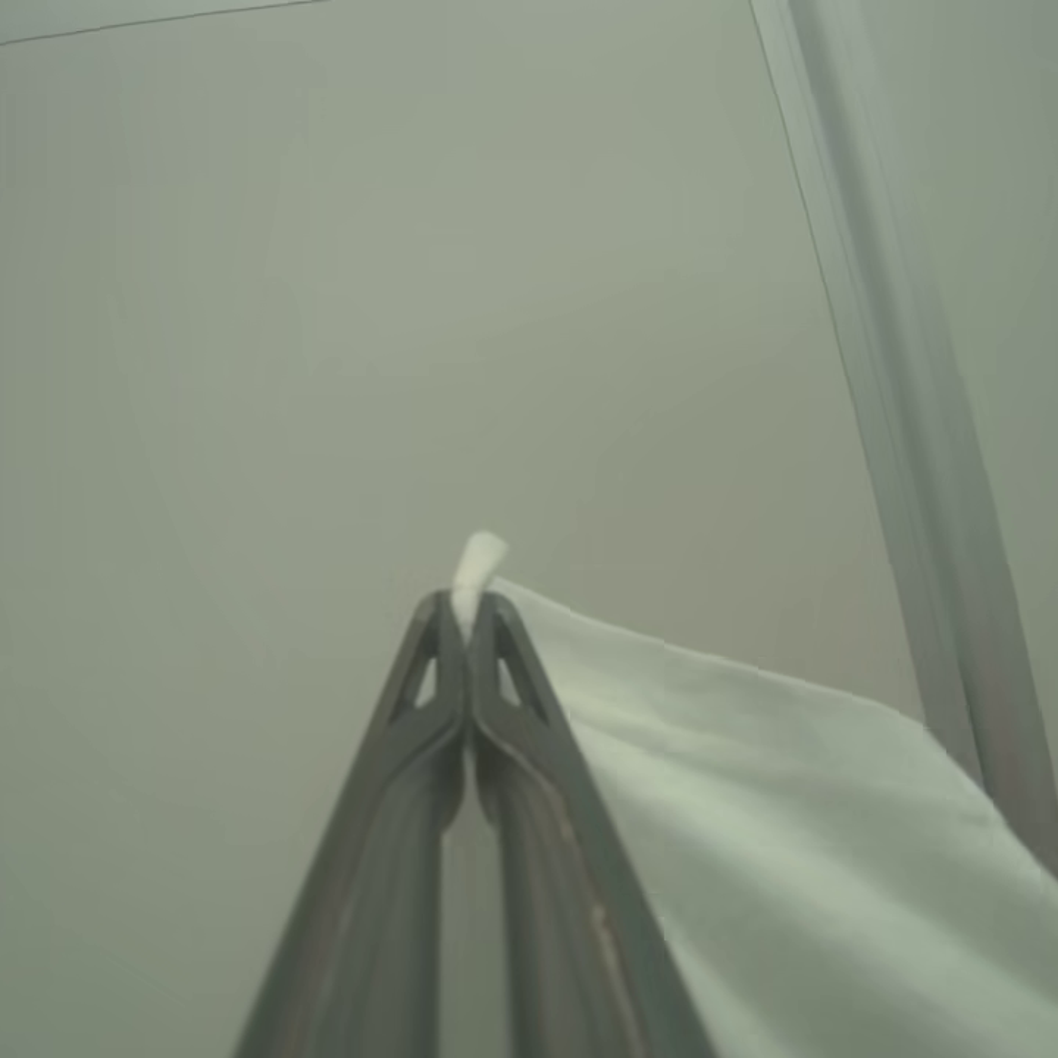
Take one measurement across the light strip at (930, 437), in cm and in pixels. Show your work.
True size ≈ 6.7 cm
Edges: (865, 454), (973, 427)
Size in pixels = sqrt((973 - 865)^2 + (454 - 427)^2) = 111 px
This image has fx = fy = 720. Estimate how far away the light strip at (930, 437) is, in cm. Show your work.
Distance = focal length * true size / size in pixels = 720 * 6.7 / 111 = 43.5 cm
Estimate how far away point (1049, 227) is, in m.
0.408
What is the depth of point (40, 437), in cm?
37.8
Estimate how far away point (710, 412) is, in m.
0.407
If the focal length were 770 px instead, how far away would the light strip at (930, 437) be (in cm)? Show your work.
Distance = focal length * true size / size in pixels = 770 * 6.7 / 111 = 46.5 cm
